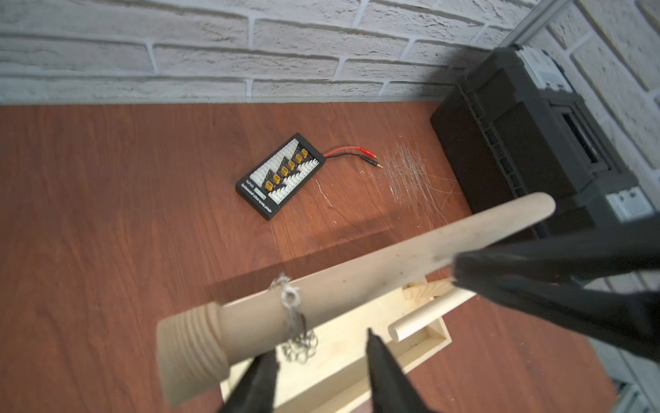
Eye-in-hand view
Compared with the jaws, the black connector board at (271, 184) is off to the left.
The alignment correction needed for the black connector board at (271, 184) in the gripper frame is 0.080 meters left and 0.034 meters down.
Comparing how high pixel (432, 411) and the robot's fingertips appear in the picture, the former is lower.
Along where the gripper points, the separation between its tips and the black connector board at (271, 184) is 0.268 meters.
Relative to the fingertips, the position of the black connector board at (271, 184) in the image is higher.
